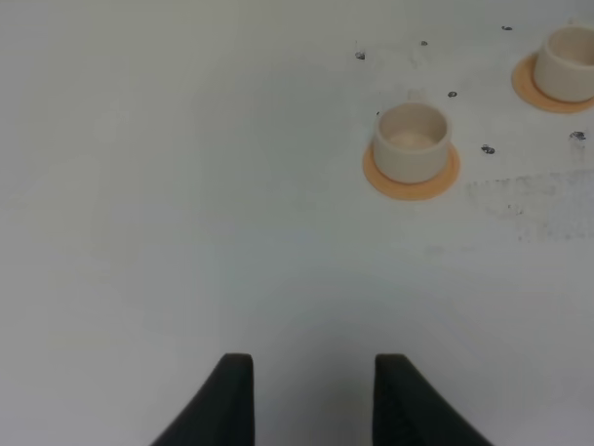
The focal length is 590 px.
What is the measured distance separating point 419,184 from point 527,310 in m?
0.118

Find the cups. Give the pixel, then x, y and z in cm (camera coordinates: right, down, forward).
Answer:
[410, 140], at (8.6, -6.3, 45.2)

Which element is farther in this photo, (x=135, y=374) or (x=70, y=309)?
(x=70, y=309)

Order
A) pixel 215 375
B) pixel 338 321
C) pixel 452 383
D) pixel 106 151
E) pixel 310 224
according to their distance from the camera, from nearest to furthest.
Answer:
1. pixel 215 375
2. pixel 452 383
3. pixel 338 321
4. pixel 310 224
5. pixel 106 151

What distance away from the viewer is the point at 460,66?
0.521 meters

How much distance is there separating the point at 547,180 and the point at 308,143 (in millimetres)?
182

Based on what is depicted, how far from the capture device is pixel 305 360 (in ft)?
1.185

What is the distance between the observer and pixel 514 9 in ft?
1.842

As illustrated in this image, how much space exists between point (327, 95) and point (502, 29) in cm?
17.8

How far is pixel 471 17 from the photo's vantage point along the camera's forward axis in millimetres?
562

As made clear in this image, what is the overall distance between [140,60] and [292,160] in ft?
0.659

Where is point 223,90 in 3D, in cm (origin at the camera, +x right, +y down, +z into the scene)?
(-6.5, -11.8, 52.9)

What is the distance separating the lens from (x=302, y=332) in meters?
0.373

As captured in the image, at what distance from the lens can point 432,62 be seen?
52.7 cm

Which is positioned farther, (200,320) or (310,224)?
(310,224)

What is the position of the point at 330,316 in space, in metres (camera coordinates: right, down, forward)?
(0.021, 0.060, 0.379)

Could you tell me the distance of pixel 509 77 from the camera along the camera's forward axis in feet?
1.658

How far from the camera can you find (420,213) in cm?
42.5
